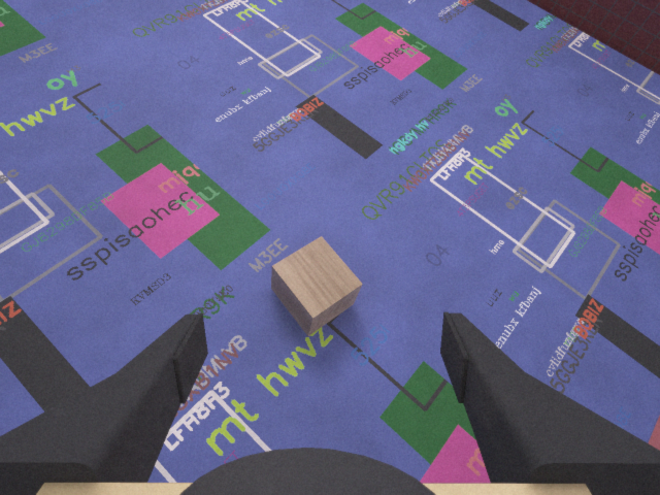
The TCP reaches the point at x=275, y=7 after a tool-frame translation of 61 millimetres left, 151 millimetres up and 396 millimetres forward.
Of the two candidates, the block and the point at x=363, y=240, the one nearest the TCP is the block.
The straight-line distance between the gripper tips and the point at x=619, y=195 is 364 millimetres.
